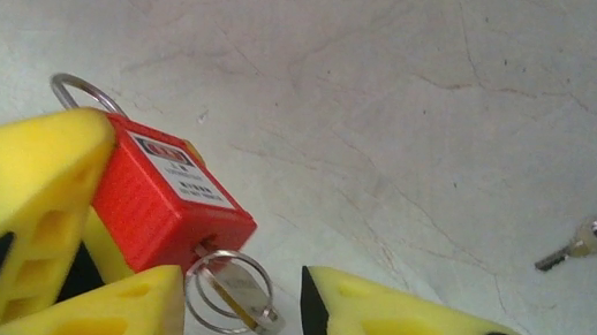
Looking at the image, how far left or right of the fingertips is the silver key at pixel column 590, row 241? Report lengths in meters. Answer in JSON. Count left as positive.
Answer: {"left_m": -0.146}
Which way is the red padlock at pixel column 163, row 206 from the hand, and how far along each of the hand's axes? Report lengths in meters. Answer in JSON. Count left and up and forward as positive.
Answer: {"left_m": 0.019, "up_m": 0.006, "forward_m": 0.020}
